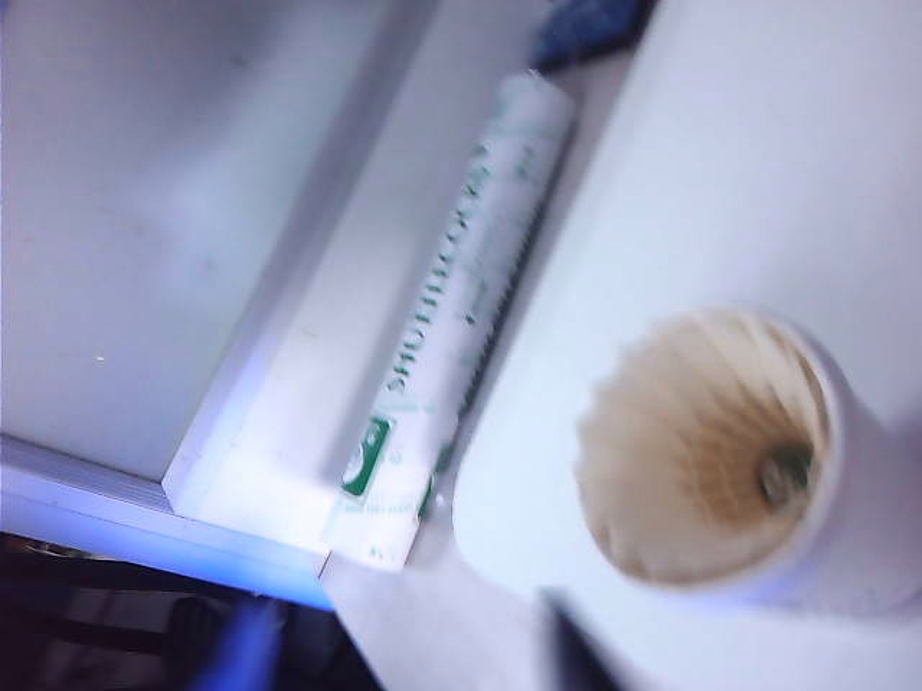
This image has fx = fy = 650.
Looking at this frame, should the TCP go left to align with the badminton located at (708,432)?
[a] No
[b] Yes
[a]
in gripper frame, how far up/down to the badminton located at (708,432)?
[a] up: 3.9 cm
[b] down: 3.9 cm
[b]
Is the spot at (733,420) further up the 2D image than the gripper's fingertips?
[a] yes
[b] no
[a]
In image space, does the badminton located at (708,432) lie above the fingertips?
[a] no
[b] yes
[b]
